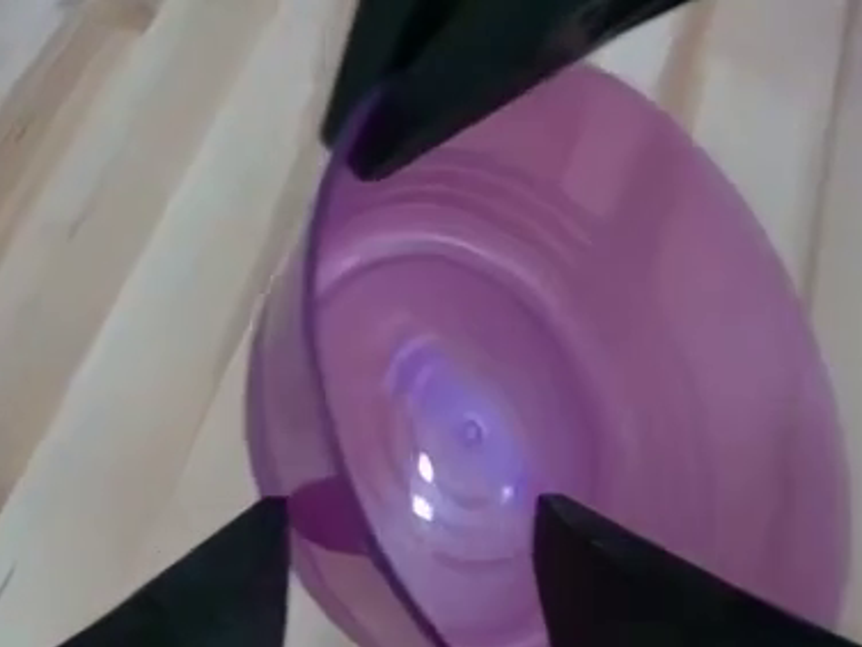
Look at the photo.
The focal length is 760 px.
[request] How far should you strafe to line up with the bowl at (533, 333)?
A) 1.1 inches right
B) 1.1 inches left
[reply] A)
